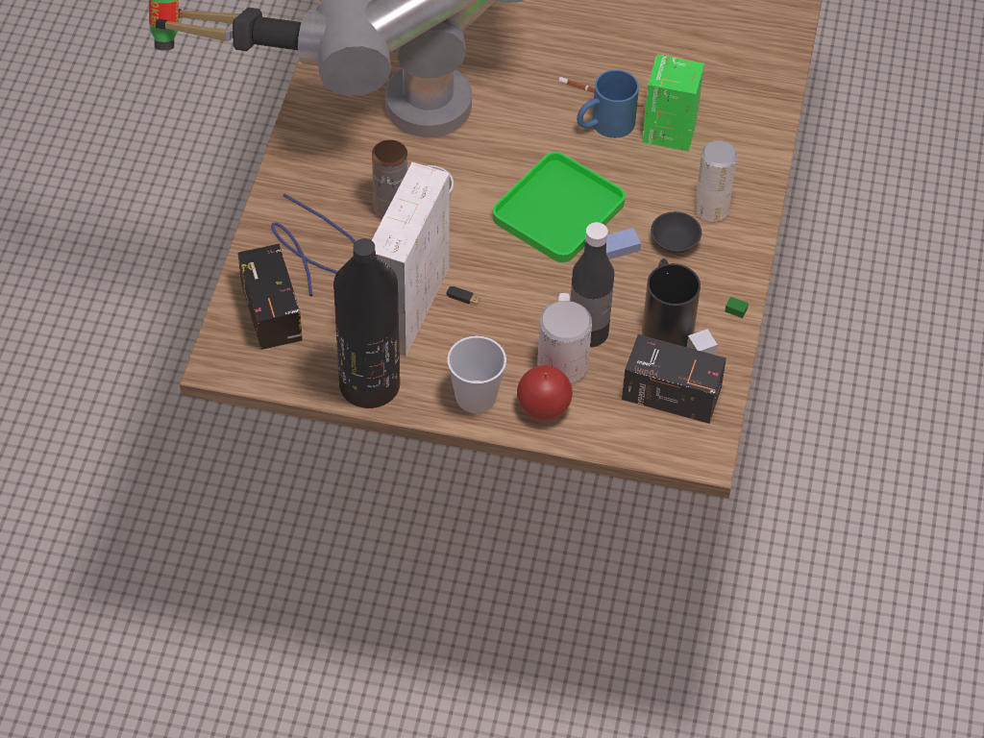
What distance is the can near column 387, row 173 from the camera at in meters? Round it.
3.5 meters.

Okay, the tray near column 557, row 206 versus the point at column 96, row 172: which one's closer to the camera?
The tray near column 557, row 206, it seems.

The point at column 197, row 317 nearer to the lens than the box near column 673, row 102?
no

